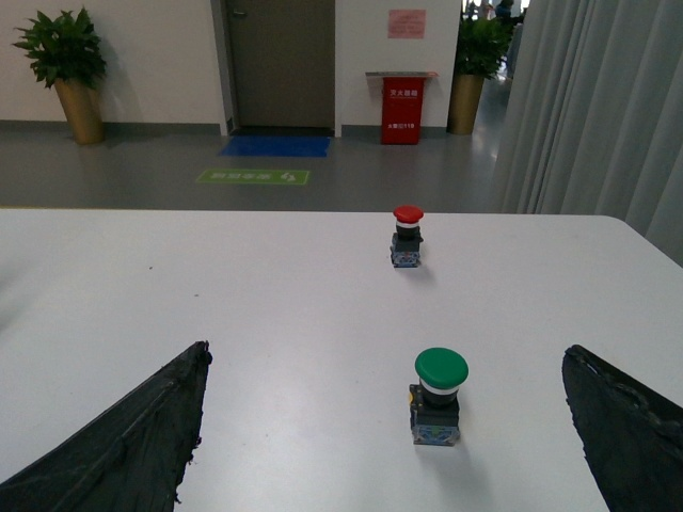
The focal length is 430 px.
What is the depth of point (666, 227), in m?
0.90
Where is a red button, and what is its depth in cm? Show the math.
Pixel: (407, 213)
Edges: (394, 214), (423, 214)
Size in the image = 423 - 394 = 29 px
Physical size ~ 3.6 cm
Depth = focal length * physical size / size in the image = 430 * 3.6 / 29 = 53.4 cm
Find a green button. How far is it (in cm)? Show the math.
Pixel: (442, 368)
Edges: (415, 368), (467, 368)
Size in the image = 467 - 415 = 52 px
Physical size ~ 3.6 cm
Depth = focal length * physical size / size in the image = 430 * 3.6 / 52 = 29.8 cm
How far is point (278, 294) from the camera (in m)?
0.51
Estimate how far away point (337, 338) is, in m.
0.44
